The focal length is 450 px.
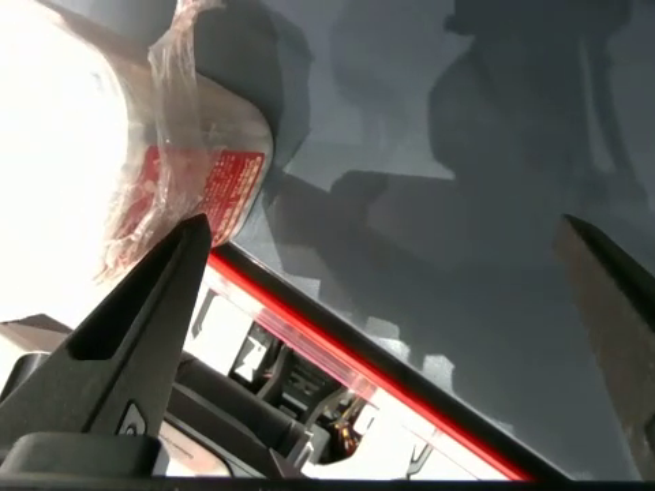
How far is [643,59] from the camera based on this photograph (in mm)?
124

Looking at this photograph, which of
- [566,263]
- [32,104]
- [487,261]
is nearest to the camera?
[32,104]

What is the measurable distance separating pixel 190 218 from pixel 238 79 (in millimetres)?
66

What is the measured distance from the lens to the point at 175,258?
0.335 ft

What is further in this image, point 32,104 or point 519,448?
point 519,448

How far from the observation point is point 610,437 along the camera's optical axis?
139 millimetres

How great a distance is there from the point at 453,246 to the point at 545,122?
4.6 cm

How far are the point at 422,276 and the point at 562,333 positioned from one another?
0.155 feet

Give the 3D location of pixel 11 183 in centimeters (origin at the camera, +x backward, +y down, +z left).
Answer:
(-9.1, -1.2, 6.2)

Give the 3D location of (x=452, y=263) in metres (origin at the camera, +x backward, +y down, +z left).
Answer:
(-0.146, 0.006, -0.041)

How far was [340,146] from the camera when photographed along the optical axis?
15.2 centimetres

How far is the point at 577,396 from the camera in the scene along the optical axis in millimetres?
140

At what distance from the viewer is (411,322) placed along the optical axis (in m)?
0.15

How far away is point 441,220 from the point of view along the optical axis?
0.15 metres

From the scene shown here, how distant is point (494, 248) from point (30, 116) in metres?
0.12

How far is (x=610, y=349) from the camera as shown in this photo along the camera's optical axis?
0.10m

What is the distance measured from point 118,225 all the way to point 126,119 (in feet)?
0.07

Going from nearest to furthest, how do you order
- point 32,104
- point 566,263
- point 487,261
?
point 32,104 → point 566,263 → point 487,261

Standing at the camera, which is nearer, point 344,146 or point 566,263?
point 566,263

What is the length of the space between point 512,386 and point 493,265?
0.04 meters

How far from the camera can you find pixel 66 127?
0.278 ft

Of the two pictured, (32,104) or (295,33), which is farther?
(295,33)

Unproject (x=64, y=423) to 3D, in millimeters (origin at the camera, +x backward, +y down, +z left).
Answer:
(-68, 26, 38)
